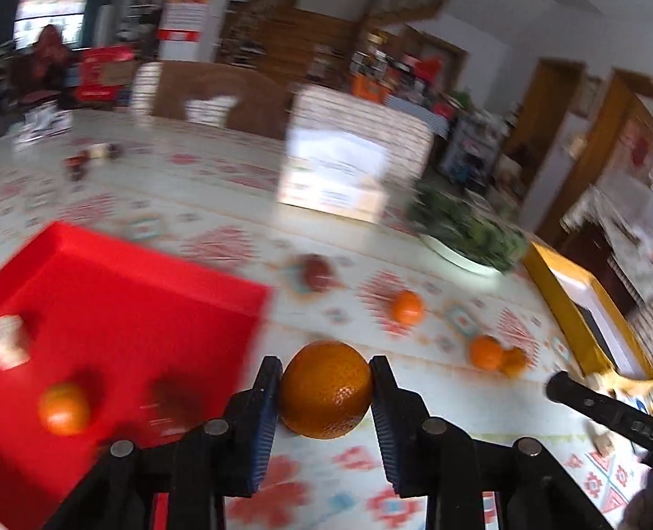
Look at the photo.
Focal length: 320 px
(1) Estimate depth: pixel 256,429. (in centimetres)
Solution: 7.7 cm from the camera.
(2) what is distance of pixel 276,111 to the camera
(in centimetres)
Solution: 84.2 cm, roughly.
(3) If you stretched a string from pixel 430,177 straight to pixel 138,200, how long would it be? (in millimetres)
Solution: About 3625 mm apart.
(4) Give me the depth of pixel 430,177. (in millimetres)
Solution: Pixel 430,177 sits about 3532 mm away.
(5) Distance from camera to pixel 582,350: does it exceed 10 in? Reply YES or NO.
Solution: YES
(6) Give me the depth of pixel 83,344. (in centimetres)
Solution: The depth is 18.3 cm.
